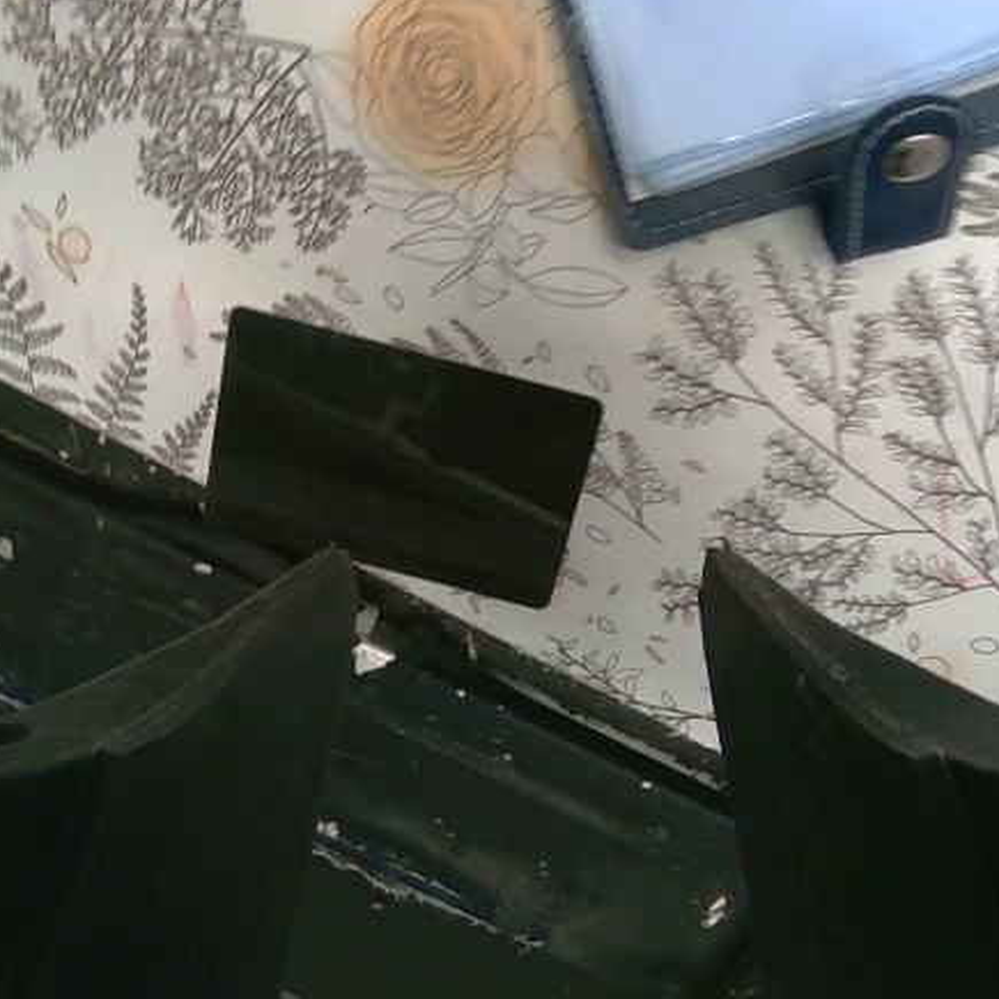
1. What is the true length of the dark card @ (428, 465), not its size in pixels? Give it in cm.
around 8.4 centimetres
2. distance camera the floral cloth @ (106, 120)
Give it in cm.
around 18.8 centimetres
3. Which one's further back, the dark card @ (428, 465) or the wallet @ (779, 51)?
the dark card
